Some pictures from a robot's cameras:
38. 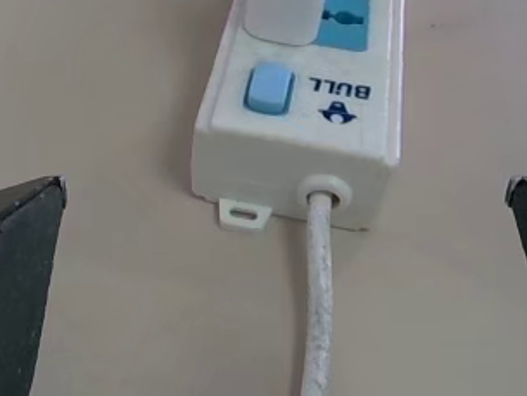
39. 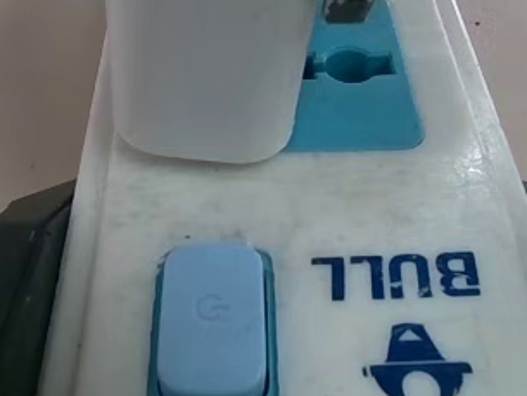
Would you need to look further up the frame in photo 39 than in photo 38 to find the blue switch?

no

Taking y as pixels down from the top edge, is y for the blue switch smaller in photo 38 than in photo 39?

yes

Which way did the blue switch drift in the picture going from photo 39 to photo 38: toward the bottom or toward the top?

toward the top

